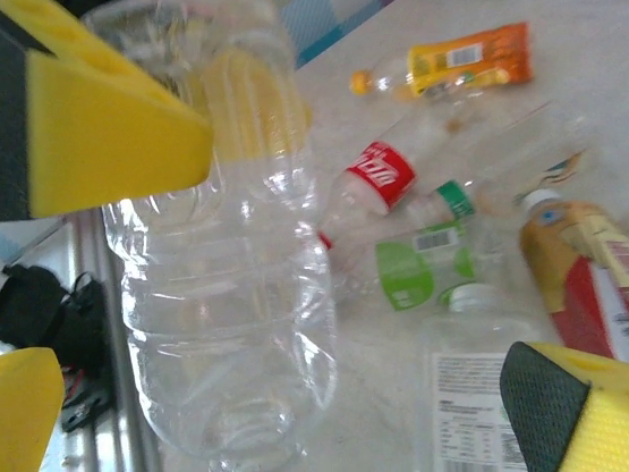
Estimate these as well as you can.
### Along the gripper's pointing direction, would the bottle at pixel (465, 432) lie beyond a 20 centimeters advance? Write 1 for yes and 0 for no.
0

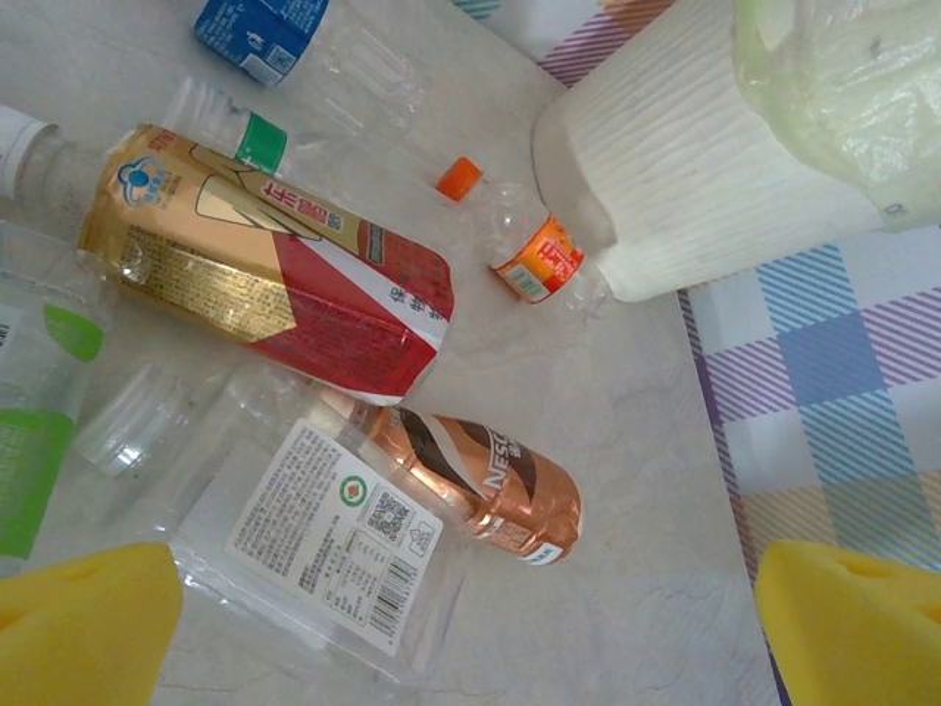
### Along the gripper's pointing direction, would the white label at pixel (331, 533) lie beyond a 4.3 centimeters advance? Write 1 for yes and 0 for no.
1

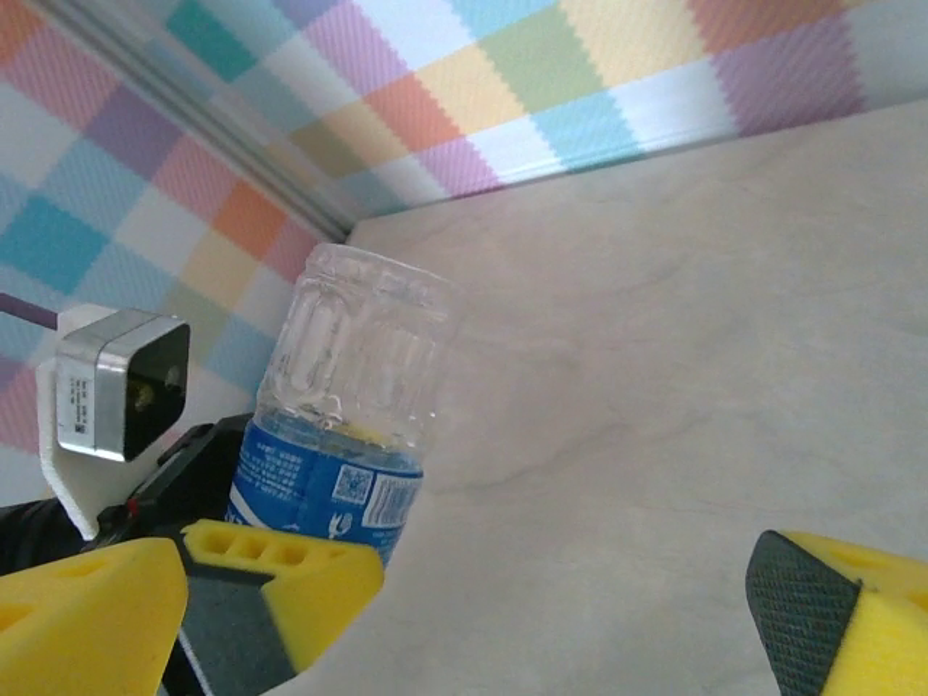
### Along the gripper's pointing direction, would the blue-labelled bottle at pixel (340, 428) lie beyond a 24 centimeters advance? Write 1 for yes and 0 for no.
0

